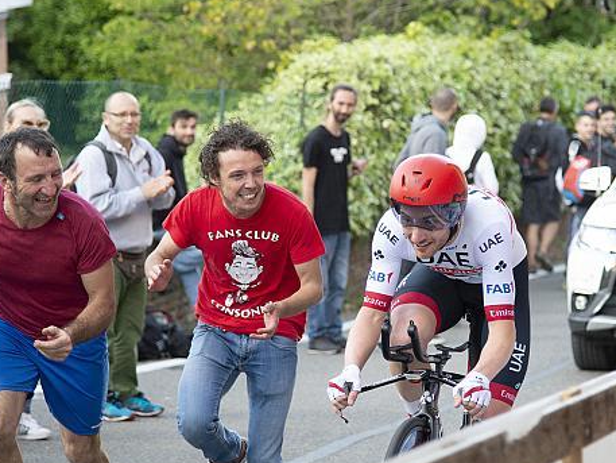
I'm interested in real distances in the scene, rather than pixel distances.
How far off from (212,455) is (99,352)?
593mm

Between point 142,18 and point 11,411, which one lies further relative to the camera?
point 142,18

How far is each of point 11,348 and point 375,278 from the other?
1405 millimetres

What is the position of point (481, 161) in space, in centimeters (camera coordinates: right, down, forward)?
(143, -58, 1400)

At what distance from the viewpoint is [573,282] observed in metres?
11.9

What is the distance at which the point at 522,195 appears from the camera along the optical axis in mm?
20690

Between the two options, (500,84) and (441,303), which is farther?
(500,84)

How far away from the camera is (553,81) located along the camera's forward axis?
80.0 ft

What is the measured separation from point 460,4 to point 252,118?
9.67 m

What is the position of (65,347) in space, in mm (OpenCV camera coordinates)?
(-887, 424, 6254)

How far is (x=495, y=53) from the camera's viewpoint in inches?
893

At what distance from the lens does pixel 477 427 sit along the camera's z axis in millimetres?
3396

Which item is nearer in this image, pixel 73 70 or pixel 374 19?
pixel 374 19

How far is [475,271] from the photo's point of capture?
6.61 metres

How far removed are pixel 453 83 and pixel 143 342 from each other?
26.9 ft

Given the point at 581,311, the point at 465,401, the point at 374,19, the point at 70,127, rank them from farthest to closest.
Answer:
the point at 374,19 > the point at 70,127 > the point at 581,311 > the point at 465,401

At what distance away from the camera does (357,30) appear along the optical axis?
25.0 meters

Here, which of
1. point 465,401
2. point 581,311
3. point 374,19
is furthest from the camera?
point 374,19

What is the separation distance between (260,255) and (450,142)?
13.3 m

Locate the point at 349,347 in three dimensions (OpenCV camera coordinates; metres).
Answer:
(0.15, 0.43, 6.27)

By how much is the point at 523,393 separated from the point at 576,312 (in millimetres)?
879

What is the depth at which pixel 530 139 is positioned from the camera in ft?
66.2

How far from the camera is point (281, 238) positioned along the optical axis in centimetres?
652
